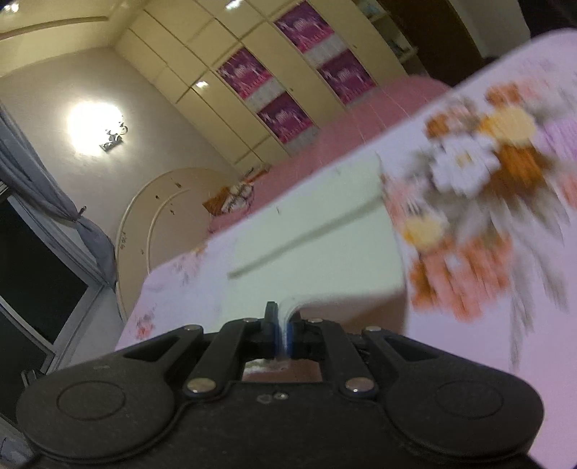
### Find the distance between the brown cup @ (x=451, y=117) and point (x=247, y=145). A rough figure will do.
I can't tell, because I don't see any brown cup.

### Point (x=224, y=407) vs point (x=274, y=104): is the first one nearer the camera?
Yes.

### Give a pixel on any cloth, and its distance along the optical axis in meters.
(x=317, y=253), 0.4 metres

